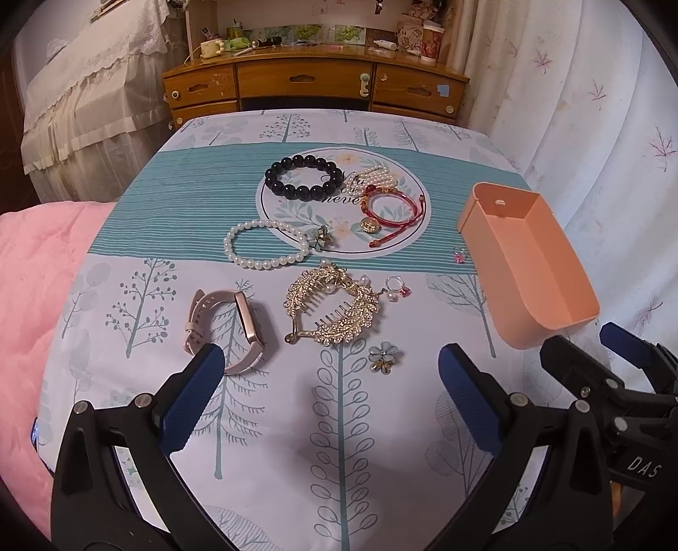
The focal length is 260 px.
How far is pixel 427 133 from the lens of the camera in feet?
1.36

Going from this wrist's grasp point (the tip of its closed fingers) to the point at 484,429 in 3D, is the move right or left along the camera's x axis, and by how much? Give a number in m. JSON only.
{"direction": "right", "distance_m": 0.050}

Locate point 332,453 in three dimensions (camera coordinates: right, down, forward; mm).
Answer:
(0, 123, 139)

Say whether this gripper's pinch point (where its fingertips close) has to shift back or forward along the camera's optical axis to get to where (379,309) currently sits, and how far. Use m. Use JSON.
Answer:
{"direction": "forward", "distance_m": 0.059}

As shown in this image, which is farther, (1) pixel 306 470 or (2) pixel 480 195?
(2) pixel 480 195

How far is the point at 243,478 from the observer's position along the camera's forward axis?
12.3 cm

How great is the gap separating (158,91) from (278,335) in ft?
4.01

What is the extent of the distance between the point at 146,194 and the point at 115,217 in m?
0.06

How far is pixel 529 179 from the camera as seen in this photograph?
455 millimetres

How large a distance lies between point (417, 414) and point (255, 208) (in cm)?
24.8

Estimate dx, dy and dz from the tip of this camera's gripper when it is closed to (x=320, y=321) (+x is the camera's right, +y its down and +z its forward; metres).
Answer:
(-0.009, 0.007, 0.067)

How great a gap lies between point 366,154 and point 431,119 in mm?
693

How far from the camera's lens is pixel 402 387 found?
16.8 cm

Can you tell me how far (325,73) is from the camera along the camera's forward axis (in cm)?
71.8

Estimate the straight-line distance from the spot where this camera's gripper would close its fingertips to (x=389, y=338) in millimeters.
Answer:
77

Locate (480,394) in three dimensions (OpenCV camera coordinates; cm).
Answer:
(5.0, 4.3, 6.9)

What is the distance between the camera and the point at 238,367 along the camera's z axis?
0.16 metres

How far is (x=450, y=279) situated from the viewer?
225 mm

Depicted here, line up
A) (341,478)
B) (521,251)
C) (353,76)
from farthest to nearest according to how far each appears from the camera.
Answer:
(353,76) → (521,251) → (341,478)

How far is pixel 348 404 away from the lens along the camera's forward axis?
6.32 inches

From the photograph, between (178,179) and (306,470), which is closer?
(306,470)

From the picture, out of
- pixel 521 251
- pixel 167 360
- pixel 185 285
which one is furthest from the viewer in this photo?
pixel 521 251

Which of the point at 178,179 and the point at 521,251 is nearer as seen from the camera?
the point at 521,251

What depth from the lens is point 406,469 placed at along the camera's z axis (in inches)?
5.18

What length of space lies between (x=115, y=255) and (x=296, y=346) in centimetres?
23.9

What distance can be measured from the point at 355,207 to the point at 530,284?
21.5 centimetres

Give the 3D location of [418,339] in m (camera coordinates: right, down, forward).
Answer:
(0.067, 0.057, 0.190)
